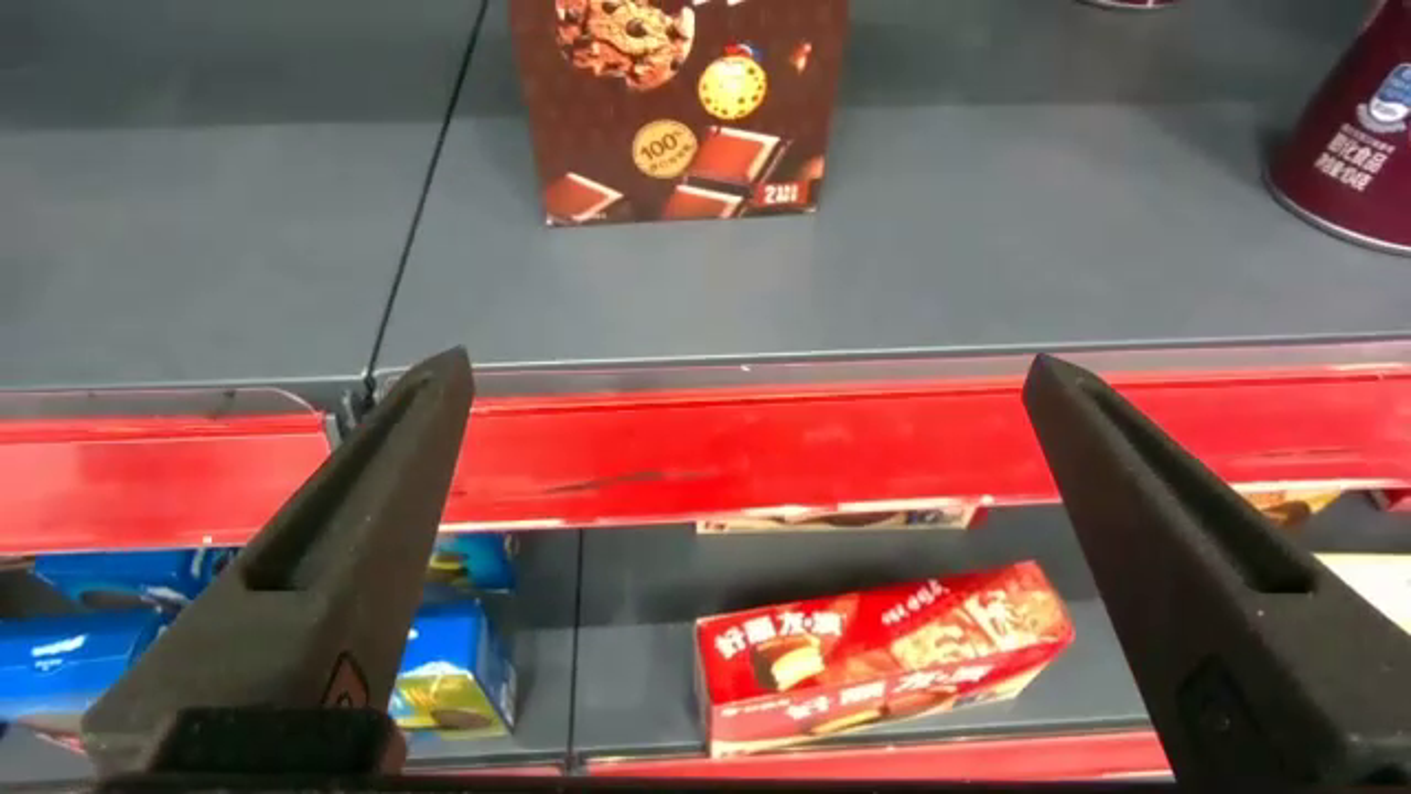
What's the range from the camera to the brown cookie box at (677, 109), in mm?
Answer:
About 205 millimetres from the camera.
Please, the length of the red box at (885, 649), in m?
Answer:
I make the red box at (885, 649) about 0.230 metres.
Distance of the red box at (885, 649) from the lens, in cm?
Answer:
43.4 centimetres or so.
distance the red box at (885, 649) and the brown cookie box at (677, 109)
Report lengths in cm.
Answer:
It comes to 34.9 centimetres.
